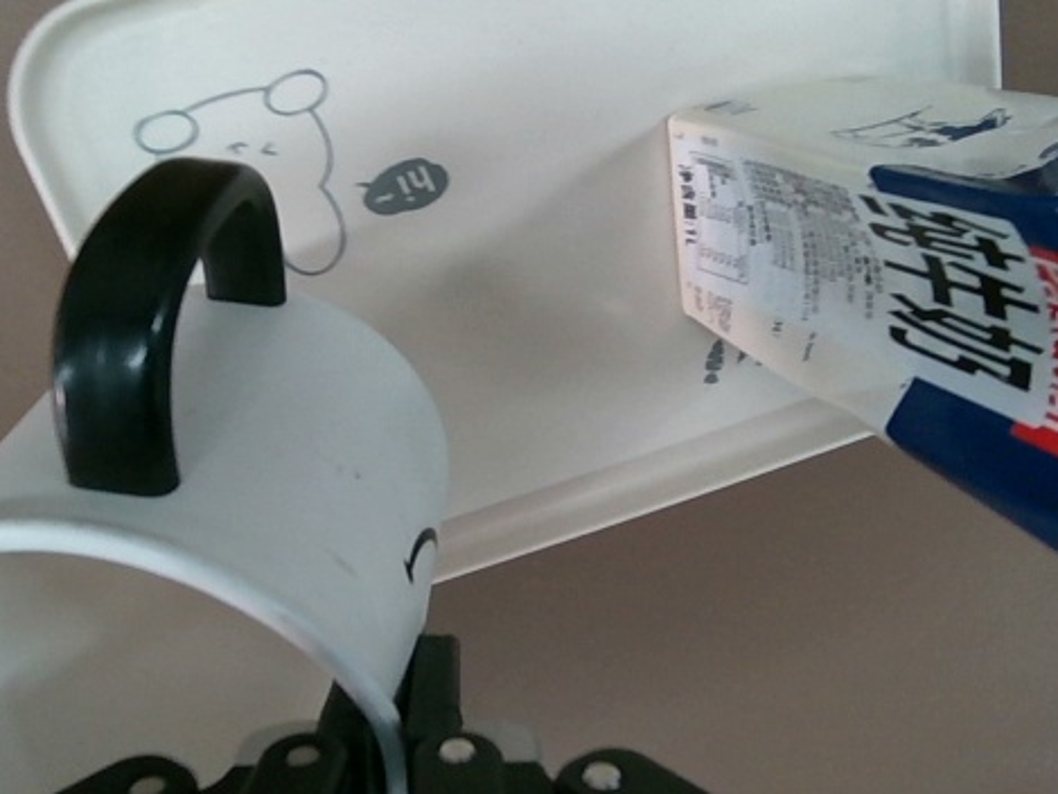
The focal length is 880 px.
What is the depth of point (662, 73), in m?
0.284
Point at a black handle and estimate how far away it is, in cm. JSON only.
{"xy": [188, 210], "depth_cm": 11.5}
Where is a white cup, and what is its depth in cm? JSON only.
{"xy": [73, 625], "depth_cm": 17.6}
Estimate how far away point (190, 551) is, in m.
0.110
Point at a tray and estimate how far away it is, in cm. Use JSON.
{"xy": [447, 73], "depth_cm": 27.2}
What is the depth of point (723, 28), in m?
0.281
